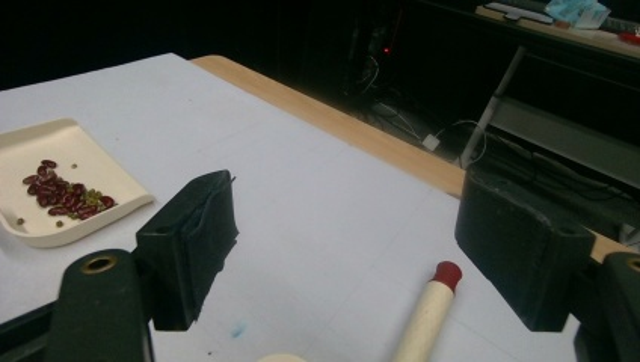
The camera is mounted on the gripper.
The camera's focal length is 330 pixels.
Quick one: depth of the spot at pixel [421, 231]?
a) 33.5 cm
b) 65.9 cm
a) 33.5 cm

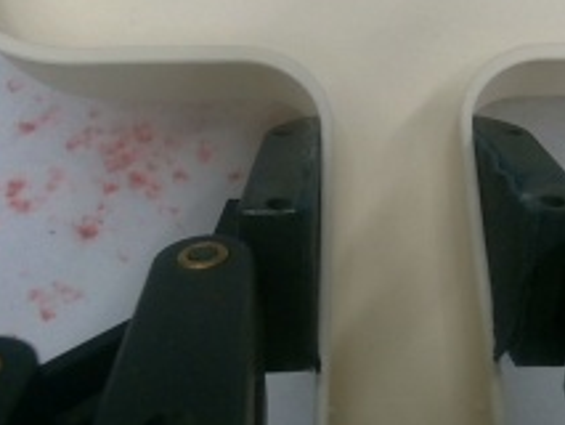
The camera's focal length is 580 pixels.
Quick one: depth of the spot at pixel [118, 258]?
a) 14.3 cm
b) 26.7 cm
a) 14.3 cm

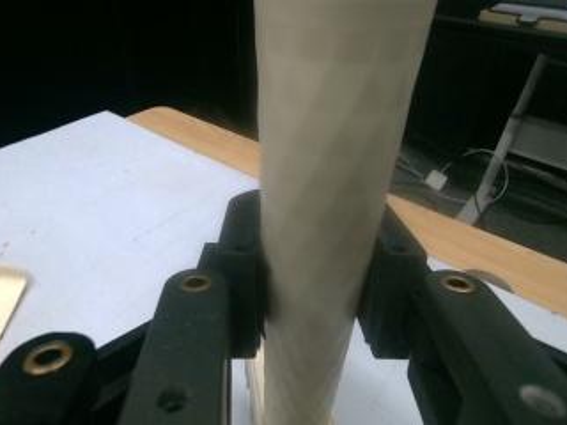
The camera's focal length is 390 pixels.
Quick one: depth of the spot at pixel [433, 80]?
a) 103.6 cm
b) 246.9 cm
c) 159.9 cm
c) 159.9 cm

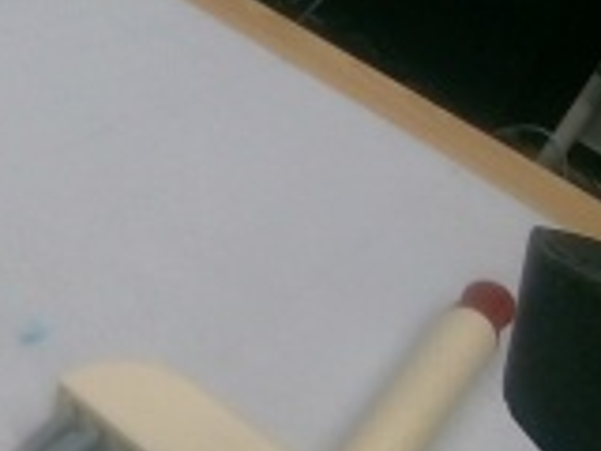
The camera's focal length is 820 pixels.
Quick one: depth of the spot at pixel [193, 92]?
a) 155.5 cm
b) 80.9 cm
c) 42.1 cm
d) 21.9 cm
c) 42.1 cm

